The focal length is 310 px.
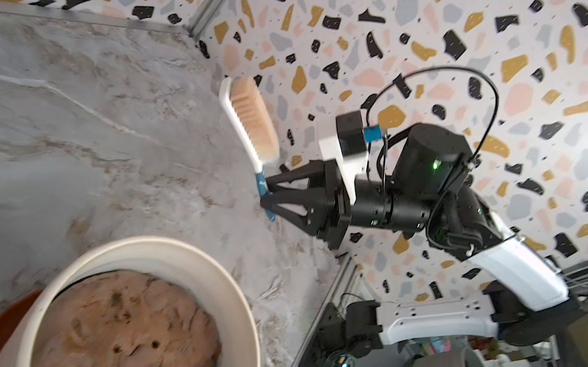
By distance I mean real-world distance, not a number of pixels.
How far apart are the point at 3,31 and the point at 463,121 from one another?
829mm

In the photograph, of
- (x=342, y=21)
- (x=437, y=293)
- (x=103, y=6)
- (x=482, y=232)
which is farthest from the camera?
(x=437, y=293)

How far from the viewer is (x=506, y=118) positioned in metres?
0.666

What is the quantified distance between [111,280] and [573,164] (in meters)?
0.845

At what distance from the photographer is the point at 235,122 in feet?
0.950

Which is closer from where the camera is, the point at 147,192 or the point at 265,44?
the point at 147,192

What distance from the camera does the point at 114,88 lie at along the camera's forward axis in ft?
1.864

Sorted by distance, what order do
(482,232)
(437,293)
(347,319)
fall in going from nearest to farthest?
(482,232)
(347,319)
(437,293)

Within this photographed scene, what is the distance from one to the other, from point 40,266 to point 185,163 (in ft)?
0.949

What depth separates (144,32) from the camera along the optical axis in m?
0.701

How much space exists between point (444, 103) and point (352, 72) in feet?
0.722

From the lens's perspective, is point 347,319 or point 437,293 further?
point 437,293

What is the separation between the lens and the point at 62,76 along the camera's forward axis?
508 mm

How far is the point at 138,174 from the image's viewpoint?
0.518 meters

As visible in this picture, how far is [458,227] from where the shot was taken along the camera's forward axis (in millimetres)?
352

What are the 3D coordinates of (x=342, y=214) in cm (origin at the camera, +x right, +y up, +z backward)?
(5.5, -3.5, -34.4)

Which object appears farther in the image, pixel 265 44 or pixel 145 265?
pixel 265 44

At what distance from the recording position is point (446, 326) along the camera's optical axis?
0.515 meters

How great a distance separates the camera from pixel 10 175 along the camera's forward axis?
38.8 cm

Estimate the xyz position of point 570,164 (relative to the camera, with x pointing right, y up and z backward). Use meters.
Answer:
(0.579, 0.035, -0.642)

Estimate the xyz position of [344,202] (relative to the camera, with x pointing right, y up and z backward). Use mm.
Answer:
(57, -22, -349)

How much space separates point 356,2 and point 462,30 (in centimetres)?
23.2

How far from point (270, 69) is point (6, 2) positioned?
49.8cm
